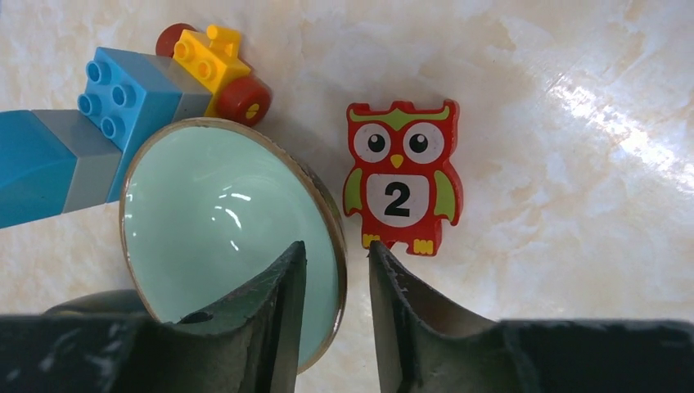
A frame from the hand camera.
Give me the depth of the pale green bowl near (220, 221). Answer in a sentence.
It's about 18.5cm away.
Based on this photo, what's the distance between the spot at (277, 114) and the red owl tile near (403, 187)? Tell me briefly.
Around 8.5cm.
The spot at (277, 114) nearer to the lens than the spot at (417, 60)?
No.
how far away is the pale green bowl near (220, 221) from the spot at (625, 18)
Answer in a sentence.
The distance is about 19.6cm.
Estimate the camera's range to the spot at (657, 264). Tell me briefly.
14.5cm.
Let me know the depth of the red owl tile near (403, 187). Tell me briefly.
Depth: 16.0cm.
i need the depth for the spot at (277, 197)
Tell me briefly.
About 17.5cm.
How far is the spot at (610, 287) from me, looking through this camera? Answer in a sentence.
I'd estimate 15.3cm.
